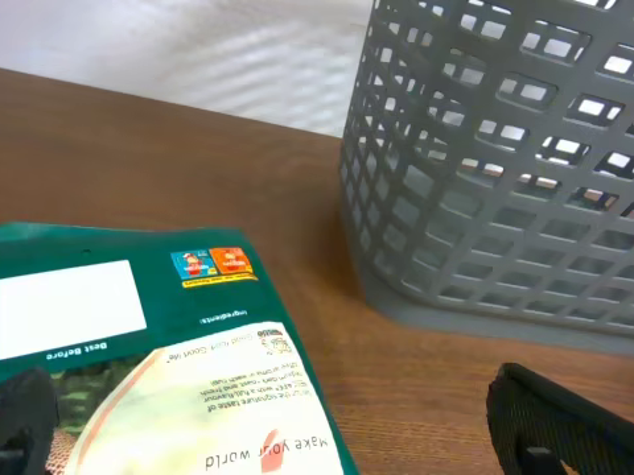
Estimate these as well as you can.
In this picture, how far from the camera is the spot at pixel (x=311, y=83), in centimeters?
57.0
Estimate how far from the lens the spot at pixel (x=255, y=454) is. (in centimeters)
16.5
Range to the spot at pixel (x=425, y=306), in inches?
12.8
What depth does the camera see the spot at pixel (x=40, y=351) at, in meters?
0.170
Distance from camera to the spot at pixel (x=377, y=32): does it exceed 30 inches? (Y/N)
N.
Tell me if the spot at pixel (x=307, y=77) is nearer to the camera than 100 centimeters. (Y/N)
Y.
